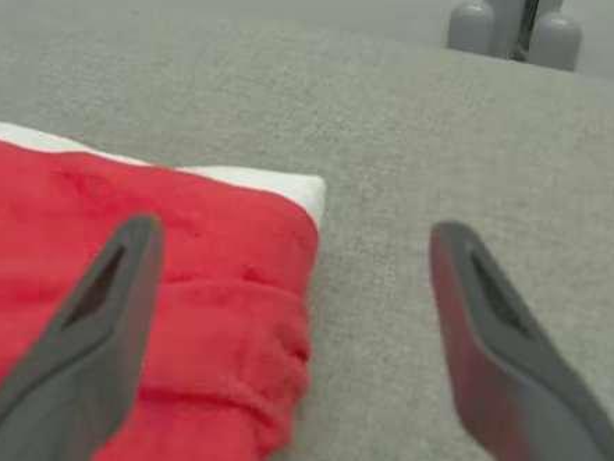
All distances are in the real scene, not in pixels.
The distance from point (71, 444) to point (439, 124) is 9.2 inches.
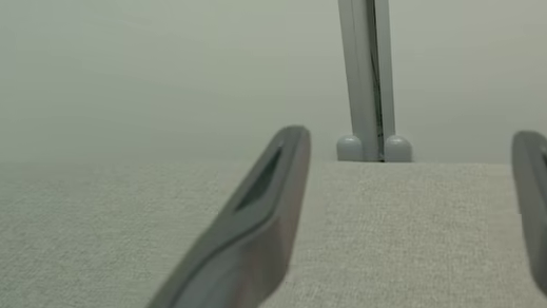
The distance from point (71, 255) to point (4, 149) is 26.8 inches.
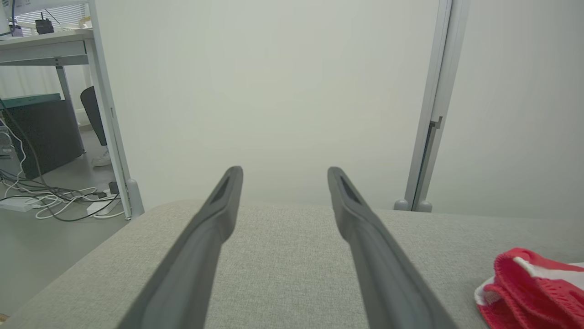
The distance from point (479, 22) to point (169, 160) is 39.9 inches.
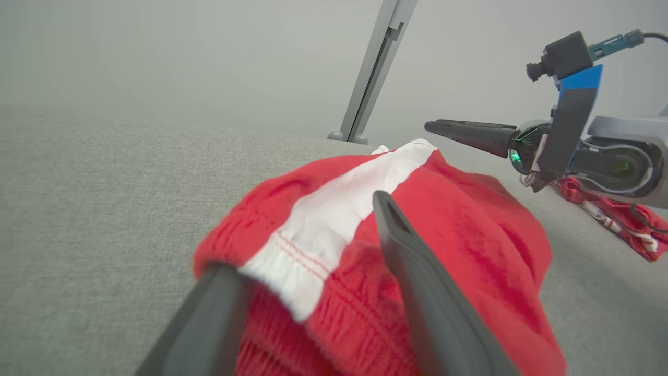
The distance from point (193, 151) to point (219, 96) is 14.4 inches.
